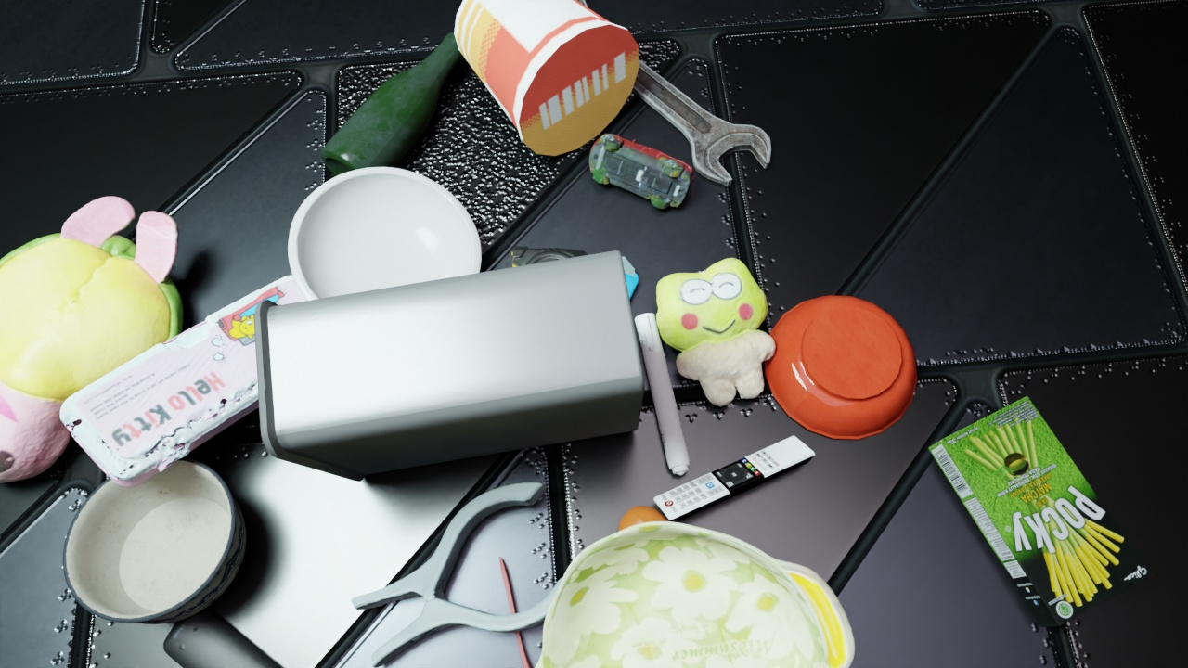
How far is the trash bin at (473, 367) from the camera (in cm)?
57.8
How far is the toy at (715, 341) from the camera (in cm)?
67.6
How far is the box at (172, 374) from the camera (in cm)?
63.1
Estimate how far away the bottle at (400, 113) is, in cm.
74.9
